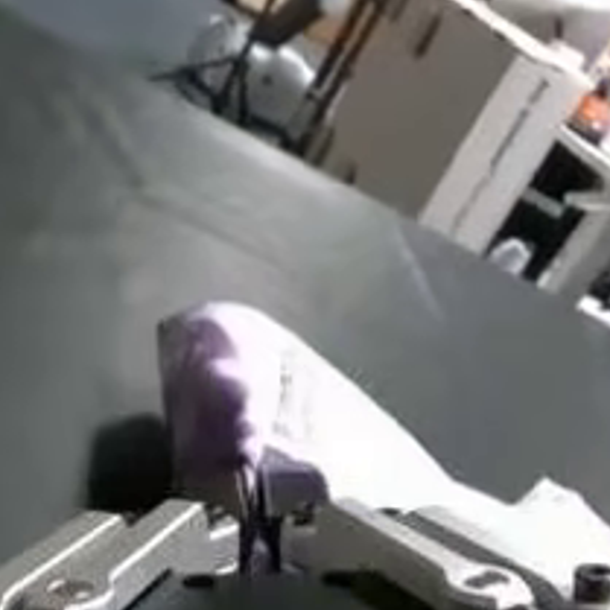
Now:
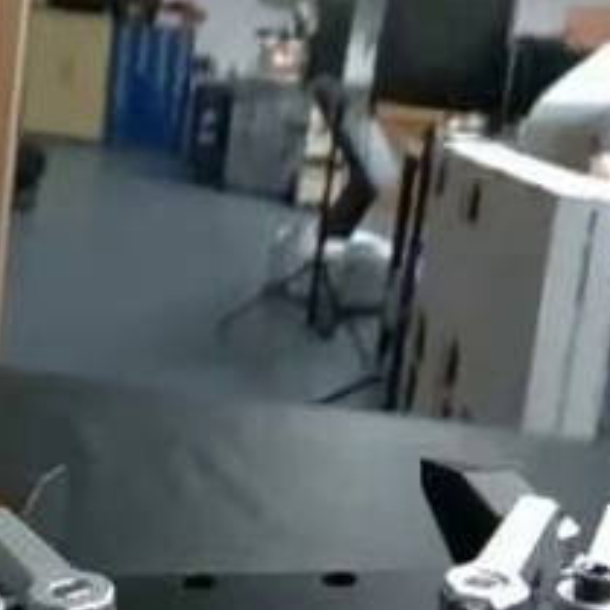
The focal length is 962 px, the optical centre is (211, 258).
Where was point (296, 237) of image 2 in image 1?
[226, 30]
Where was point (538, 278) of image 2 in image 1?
[464, 127]
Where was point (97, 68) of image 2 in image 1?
out of view
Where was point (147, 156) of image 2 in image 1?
out of view
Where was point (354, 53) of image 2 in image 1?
out of view
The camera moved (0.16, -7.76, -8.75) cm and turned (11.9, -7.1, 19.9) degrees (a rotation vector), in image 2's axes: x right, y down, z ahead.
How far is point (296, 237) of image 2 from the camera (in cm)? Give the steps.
In image 1: (226, 30)
Lens distortion: small
Corrected for the turn = (226, 30) rotated by (-11.9, 7.1, -19.9) degrees = (299, 218)
Parallax in y = 218 - 237 = -19 px
Pixels from centre = 218 - 258 = -40 px
Depth = (focal length * move down - pixels from centre * move ahead) / parallax = (962 * (-7.76) - (-40) * (-8.75)) / (-19) = (-7465.12 - 350) / (-19) = -7815.12 / (-19) = 411.3 cm
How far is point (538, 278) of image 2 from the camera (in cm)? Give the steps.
In image 1: (464, 127)
Lens distortion: small
Corrected for the turn = (464, 127) rotated by (-11.9, 7.1, -19.9) degrees = (562, 222)
Parallax in y = 222 - 278 = -56 px
Pixels from centre = 222 - 258 = -36 px
Depth = (focal length * move down - pixels from centre * move ahead) / parallax = (962 * (-7.76) - (-36) * (-8.75)) / (-56) = (-7465.12 - 315) / (-56) = -7780.12 / (-56) = 138.9 cm
